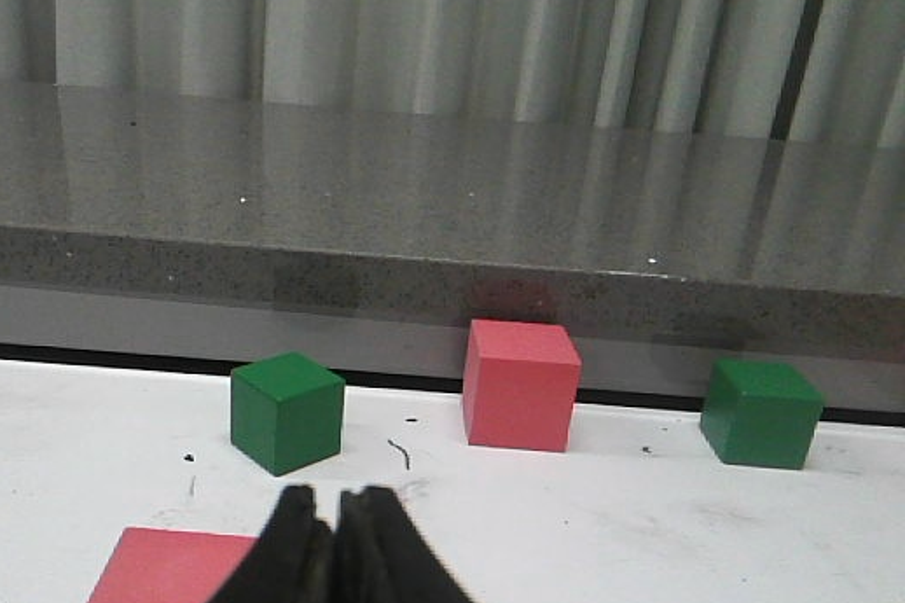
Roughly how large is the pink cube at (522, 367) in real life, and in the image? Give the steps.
Actual size: about 7.8 cm
Edges: (516, 446), (526, 324)
Size in the image = sqrt((526 - 516)^2 + (446 - 324)^2) = 122 px
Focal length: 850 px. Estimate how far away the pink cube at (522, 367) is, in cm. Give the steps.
Depth = focal length * actual size / size in the image = 850 * 7.8 / 122 = 54.3 cm
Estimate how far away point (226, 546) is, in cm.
32.3
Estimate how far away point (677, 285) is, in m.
0.550
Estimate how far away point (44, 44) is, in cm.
115.0
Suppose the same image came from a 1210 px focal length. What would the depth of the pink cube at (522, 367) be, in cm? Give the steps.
Depth = focal length * actual size / size in the image = 1210 * 7.8 / 122 = 77.4 cm
